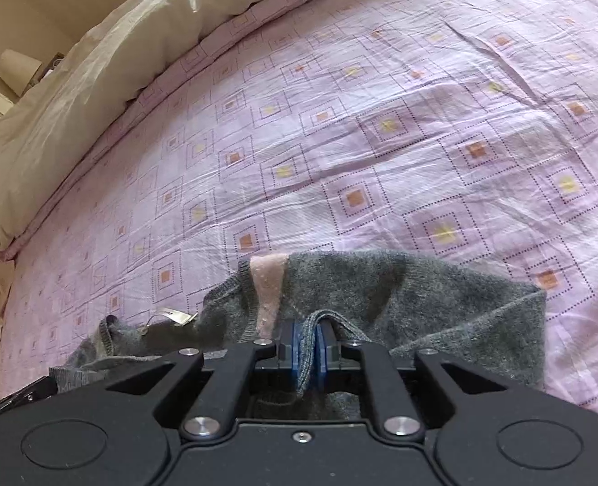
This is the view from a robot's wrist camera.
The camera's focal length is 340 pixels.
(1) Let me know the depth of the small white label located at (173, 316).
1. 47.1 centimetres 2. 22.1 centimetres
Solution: 2. 22.1 centimetres
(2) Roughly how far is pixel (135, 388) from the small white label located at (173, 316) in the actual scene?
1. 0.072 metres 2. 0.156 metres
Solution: 2. 0.156 metres
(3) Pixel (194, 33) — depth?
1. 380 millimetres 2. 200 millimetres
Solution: 1. 380 millimetres
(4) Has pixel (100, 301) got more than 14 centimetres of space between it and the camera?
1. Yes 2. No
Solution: 1. Yes
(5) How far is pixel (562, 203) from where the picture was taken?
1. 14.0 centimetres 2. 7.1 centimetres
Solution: 1. 14.0 centimetres
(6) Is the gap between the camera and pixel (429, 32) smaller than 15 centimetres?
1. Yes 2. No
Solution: 2. No
